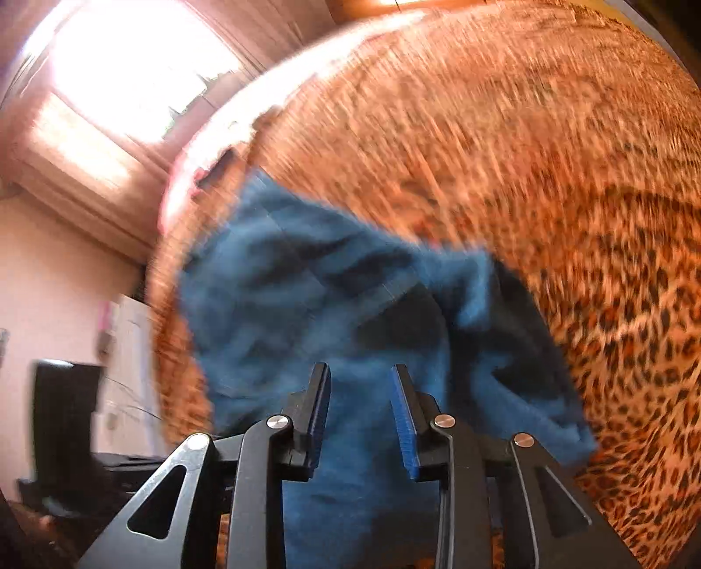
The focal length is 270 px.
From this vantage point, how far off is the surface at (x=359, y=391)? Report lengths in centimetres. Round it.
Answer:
15
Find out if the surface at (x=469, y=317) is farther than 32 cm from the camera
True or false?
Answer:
False
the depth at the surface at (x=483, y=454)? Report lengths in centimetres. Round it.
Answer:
6
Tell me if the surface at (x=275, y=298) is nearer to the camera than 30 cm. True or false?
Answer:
True
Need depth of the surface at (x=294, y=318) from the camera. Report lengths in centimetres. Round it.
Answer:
18
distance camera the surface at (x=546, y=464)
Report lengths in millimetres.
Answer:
50
